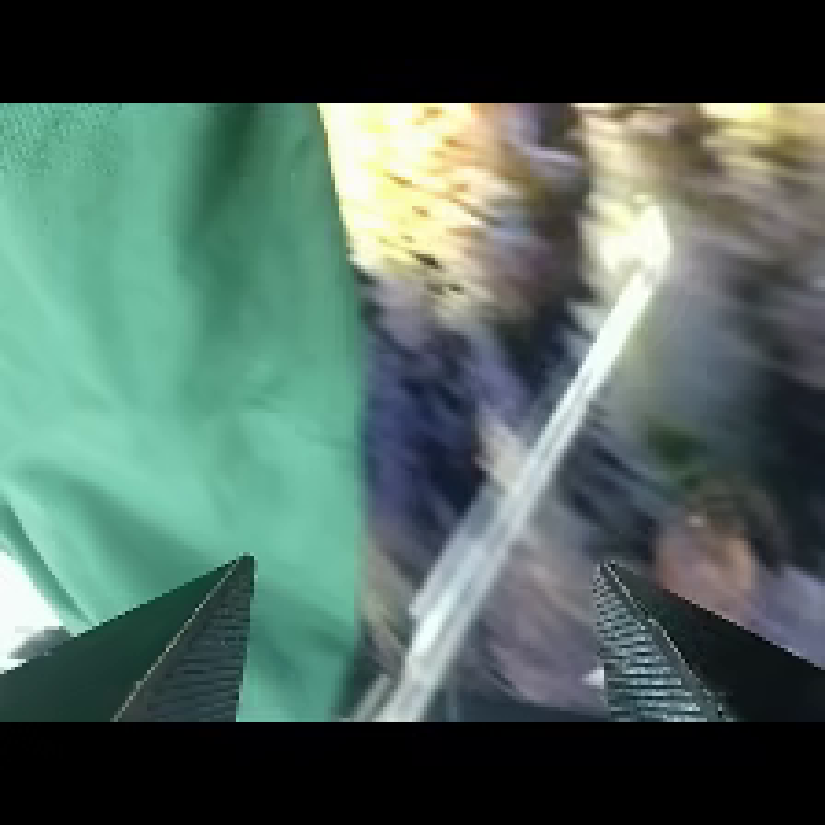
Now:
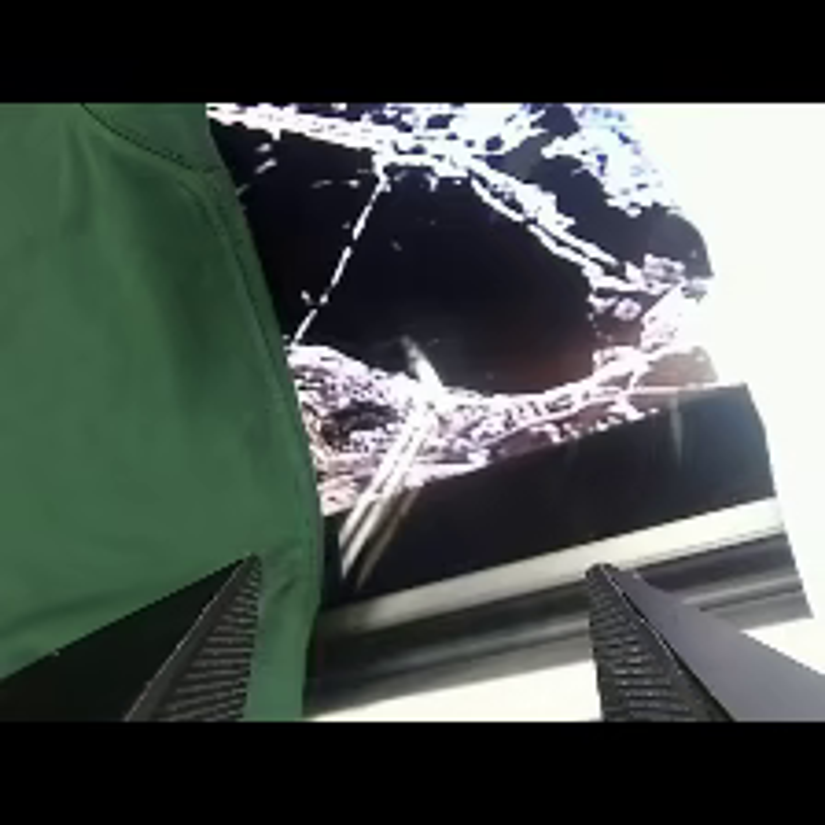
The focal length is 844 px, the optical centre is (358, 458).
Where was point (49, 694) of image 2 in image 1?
on the gripper
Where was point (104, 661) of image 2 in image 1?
on the gripper
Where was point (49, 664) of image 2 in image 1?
on the gripper
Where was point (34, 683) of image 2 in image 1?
on the gripper
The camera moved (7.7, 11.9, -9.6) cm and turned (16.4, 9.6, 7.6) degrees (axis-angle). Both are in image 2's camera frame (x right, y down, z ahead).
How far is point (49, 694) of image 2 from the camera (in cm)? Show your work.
Match in image 1: it moves with the camera, so can't triangulate
Depth by eye ≈ 10.5 cm
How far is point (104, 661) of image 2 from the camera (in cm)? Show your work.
Match in image 1: it moves with the camera, so can't triangulate
Depth by eye ≈ 11.5 cm
